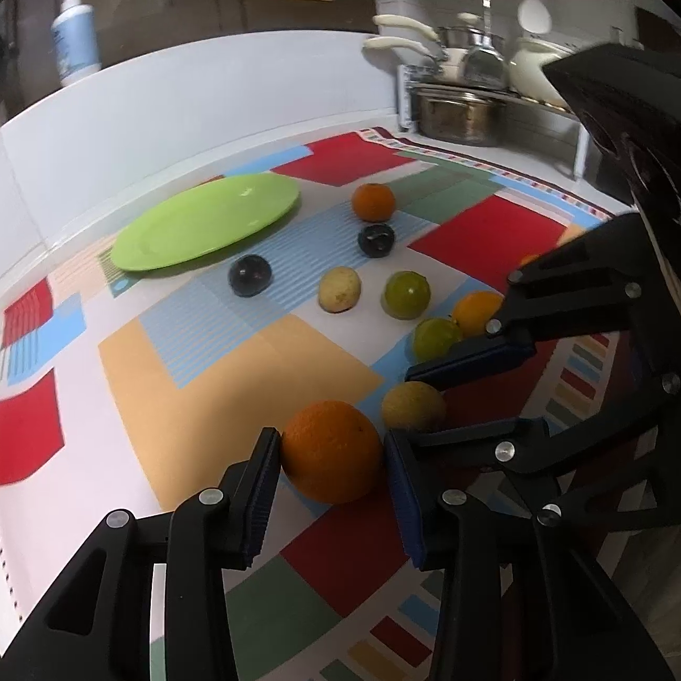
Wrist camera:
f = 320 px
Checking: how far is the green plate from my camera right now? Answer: 12.8in
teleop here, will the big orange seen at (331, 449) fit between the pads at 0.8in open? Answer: no
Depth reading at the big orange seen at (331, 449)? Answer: 4.0in
